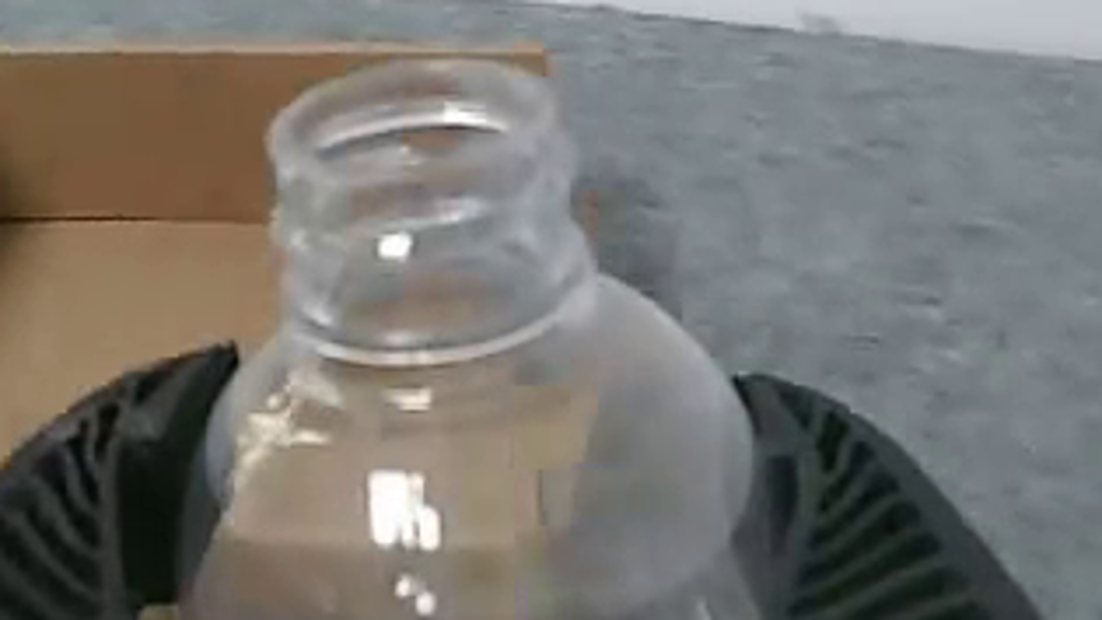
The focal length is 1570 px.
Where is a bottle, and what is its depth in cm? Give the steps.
Position in the image: (470, 611)
Endpoints: (194, 488), (750, 488)
Apparent size = 750 - 194 = 556 px
Real size ≈ 4.0 cm
Distance from the camera = focal length · real size / apparent size = 1570 · 4.0 / 556 = 11.3 cm
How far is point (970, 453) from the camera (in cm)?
33.8
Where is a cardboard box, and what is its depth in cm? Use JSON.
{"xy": [50, 215], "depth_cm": 41.2}
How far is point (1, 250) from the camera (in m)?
0.406
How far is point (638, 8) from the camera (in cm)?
51.3
